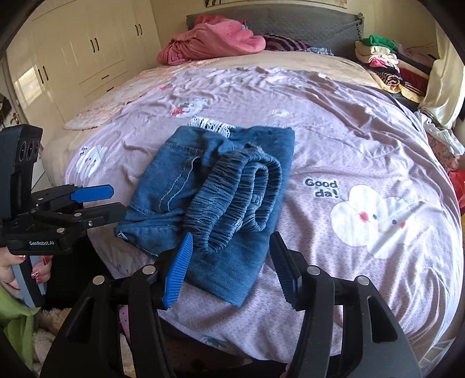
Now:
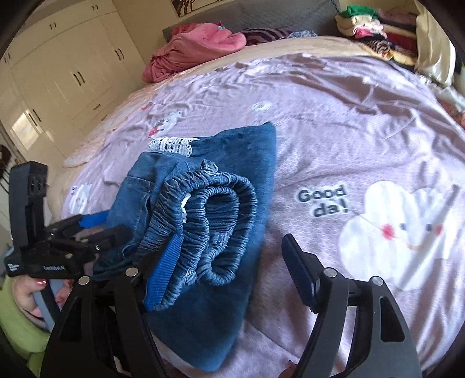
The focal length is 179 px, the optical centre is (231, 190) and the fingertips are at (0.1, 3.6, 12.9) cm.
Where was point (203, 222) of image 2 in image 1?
[251, 184]
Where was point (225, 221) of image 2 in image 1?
[258, 188]
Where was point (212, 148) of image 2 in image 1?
[246, 136]
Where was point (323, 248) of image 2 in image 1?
[321, 216]
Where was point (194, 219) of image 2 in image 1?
[246, 181]
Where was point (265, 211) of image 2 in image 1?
[284, 187]
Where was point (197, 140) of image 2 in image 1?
[234, 128]
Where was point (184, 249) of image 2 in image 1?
[232, 205]
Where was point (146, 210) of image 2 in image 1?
[193, 173]
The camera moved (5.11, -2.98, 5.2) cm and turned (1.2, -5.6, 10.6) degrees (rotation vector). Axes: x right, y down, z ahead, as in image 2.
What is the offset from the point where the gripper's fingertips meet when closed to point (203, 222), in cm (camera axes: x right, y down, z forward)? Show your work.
In image 1: (251, 184)
Lens distortion: small
Without the rotation = (251, 184) rotated by (-1.2, 5.6, -10.6) degrees = (268, 182)
Shift in x = 268 − 203 = 65 px
Pixels from centre = 268 − 231 = 37 px
Depth = (focal length × move right − pixels from centre × move ahead) / shift = (179 × 5.11 − 37 × 5.2) / 65 = (914.69 − 192.4) / 65 = 722.29 / 65 = 11.1 cm
Right of the camera = (x − centre x) × depth / focal length = (203 − 231) × 11.1 / 179 = -1.7 cm
Down from the camera = (y − centre y) × depth / focal length = (222 − 190) × 11.1 / 179 = 2.0 cm
From the fingertips = (right, down, depth) − fingertips = (-1.7, 2.0, 11.1) − (0.1, 3.6, 12.9) = (-1.8, -1.6, -1.8) cm
Between the fingers? no
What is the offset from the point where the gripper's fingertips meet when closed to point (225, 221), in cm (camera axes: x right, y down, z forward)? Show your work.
In image 1: (258, 188)
Lens distortion: small
Without the rotation = (258, 188) rotated by (-1.2, 5.6, -10.6) degrees = (276, 185)
Shift in x = 276 − 225 = 51 px
Pixels from centre = 276 − 231 = 45 px
Depth = (focal length × move right − pixels from centre × move ahead) / shift = (179 × 5.11 − 45 × 5.2) / 51 = (914.69 − 234) / 51 = 680.69 / 51 = 13.3 cm
Right of the camera = (x − centre x) × depth / focal length = (225 − 231) × 13.3 / 179 = -0.4 cm
Down from the camera = (y − centre y) × depth / focal length = (221 − 190) × 13.3 / 179 = 2.3 cm
From the fingertips = (right, down, depth) − fingertips = (-0.4, 2.3, 13.3) − (0.1, 3.6, 12.9) = (-0.5, -1.3, 0.4) cm
Between the fingers? maybe
